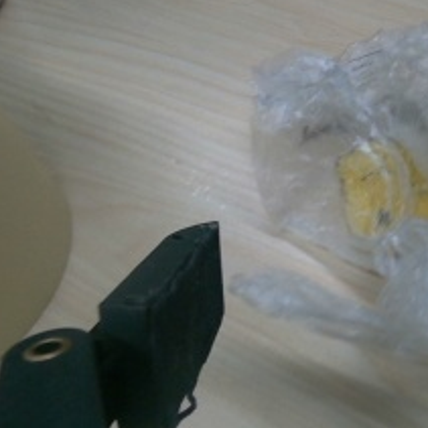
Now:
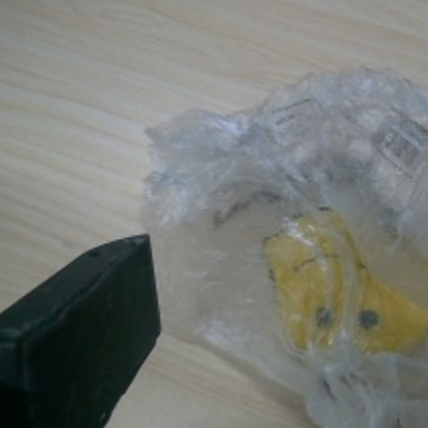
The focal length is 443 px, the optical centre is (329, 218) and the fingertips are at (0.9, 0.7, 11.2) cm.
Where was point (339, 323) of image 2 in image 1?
[396, 220]
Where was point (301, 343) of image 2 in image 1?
[366, 232]
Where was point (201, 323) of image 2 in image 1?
[285, 218]
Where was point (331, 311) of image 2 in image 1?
[390, 212]
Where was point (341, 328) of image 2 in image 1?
[397, 223]
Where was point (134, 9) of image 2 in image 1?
out of view
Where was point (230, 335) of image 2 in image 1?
[309, 227]
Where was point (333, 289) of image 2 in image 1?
[393, 193]
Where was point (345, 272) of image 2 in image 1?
[403, 183]
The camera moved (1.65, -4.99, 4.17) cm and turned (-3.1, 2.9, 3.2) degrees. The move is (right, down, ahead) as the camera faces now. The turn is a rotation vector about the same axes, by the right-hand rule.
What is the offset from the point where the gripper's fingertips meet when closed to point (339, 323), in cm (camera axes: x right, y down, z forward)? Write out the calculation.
In image 1: (396, 220)
Lens distortion: small
Corrected for the turn = (396, 220) rotated by (3.1, -2.9, -3.2) degrees = (373, 193)
Shift in y = 193 - 323 = -130 px
Pixels from centre = 193 - 218 = -25 px
Depth = (focal length * move down - pixels from centre * move ahead) / shift = (443 * (-4.99) - (-25) * 4.17) / (-130) = (-2210.57 - (-104.25)) / (-130) = -2106.32 / (-130) = 16.2 cm
Right of the camera = (x - centre x) * depth / focal length = (339 - 329) * 16.2 / 443 = 0.4 cm
Down from the camera = (y - centre y) * depth / focal length = (323 - 218) * 16.2 / 443 = 3.8 cm
From the fingertips = (right, down, depth) - fingertips = (0.4, 3.8, 16.2) - (0.9, 0.7, 11.2) = (-0.5, 3.1, 5.0) cm
Between the fingers? no
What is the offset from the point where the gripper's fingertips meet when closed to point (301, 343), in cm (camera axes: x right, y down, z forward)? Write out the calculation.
In image 1: (366, 232)
Lens distortion: small
Corrected for the turn = (366, 232) rotated by (3.1, -2.9, -3.2) degrees = (344, 207)
Shift in y = 207 - 343 = -136 px
Pixels from centre = 207 - 218 = -11 px
Depth = (focal length * move down - pixels from centre * move ahead) / shift = (443 * (-4.99) - (-11) * 4.17) / (-136) = (-2210.57 - (-45.87)) / (-136) = -2164.7 / (-136) = 15.9 cm
Right of the camera = (x - centre x) * depth / focal length = (301 - 329) * 15.9 / 443 = -1.0 cm
Down from the camera = (y - centre y) * depth / focal length = (343 - 218) * 15.9 / 443 = 4.5 cm
From the fingertips = (right, down, depth) - fingertips = (-1.0, 4.5, 15.9) - (0.9, 0.7, 11.2) = (-1.9, 3.8, 4.7) cm
Between the fingers? no
